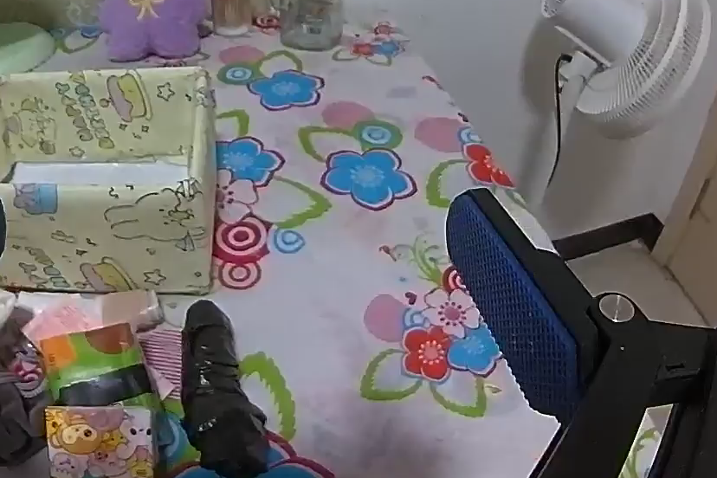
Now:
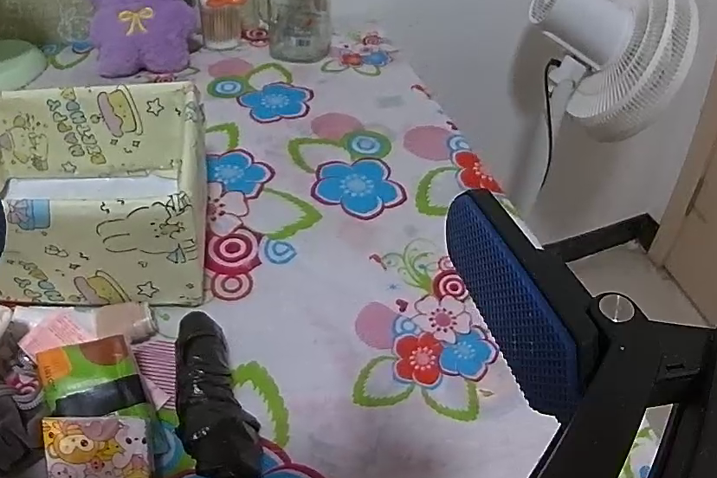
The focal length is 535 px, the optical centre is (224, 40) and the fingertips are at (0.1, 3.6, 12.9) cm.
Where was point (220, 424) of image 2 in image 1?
[227, 416]
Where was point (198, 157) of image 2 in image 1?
[209, 143]
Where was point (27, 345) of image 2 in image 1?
[31, 332]
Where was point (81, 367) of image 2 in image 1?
[86, 355]
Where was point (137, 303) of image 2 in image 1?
[144, 291]
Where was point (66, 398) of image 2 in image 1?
[70, 387]
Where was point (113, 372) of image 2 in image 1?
[118, 361]
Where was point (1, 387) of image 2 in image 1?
[4, 374]
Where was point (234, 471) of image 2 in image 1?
[239, 464]
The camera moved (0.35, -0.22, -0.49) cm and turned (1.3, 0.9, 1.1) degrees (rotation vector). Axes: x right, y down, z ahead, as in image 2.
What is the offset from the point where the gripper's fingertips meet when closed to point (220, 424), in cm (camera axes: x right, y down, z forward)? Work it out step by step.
Same point in image 1: (227, 416)
Lens distortion: too large to triangulate
Depth ≈ 19.8 cm
Right of the camera ≈ -0.2 cm
Down from the camera ≈ 17.6 cm
From the fingertips = (right, down, depth) − fingertips = (-0.2, 17.6, 19.8) − (0.1, 3.6, 12.9) = (-0.3, 14.0, 6.9) cm
Between the fingers? no
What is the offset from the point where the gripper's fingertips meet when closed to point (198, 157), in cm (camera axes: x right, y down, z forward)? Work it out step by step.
Same point in image 1: (209, 143)
Lens distortion: small
With the camera's turn undone = (209, 143) rotated by (-1.3, -0.9, -1.1) degrees = (203, 156)
Parallax in x = 203 − 198 = 5 px, too small to triangulate
Depth ≈ 36.2 cm
Right of the camera = (x − centre x) × depth ÷ focal length = (198 − 224) × 36.2 ÷ 535 = -1.8 cm
Down from the camera = (y − centre y) × depth ÷ focal length = (157 − 40) × 36.2 ÷ 535 = 7.9 cm
From the fingertips = (right, down, depth) − fingertips = (-1.8, 7.9, 36.2) − (0.1, 3.6, 12.9) = (-1.9, 4.3, 23.3) cm
Between the fingers? no
